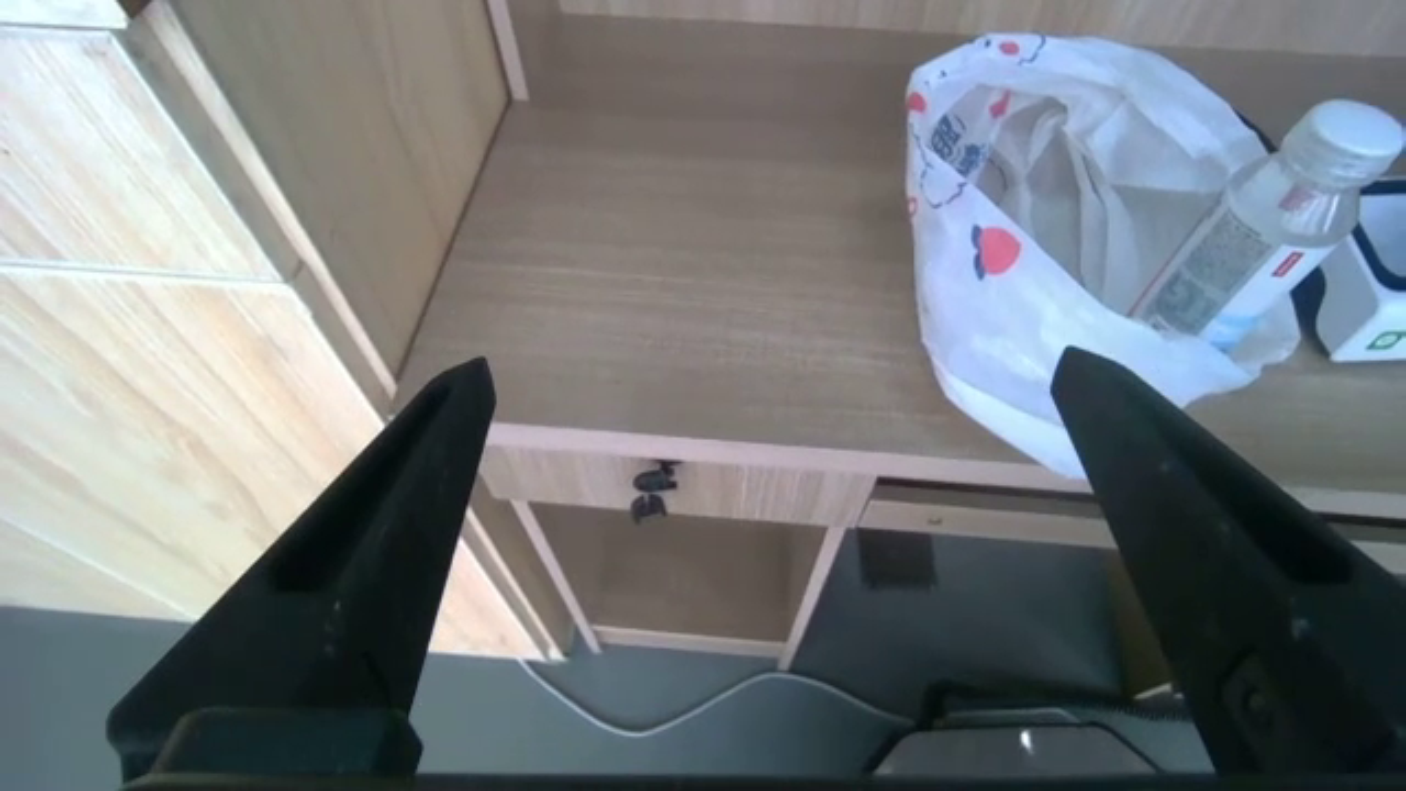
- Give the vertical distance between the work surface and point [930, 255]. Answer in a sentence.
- Its height is 7.6 cm.
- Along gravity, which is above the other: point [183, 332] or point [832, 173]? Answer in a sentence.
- Point [183, 332] is higher.
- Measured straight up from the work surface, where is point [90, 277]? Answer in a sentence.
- Its height is 10.2 cm.
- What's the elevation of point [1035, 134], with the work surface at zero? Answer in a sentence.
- Its height is 2.0 cm.
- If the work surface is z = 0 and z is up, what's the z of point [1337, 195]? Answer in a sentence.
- Its height is 17.1 cm.
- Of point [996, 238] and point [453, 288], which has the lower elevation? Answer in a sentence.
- Point [453, 288] is lower.
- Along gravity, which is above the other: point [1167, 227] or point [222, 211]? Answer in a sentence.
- It's point [222, 211].
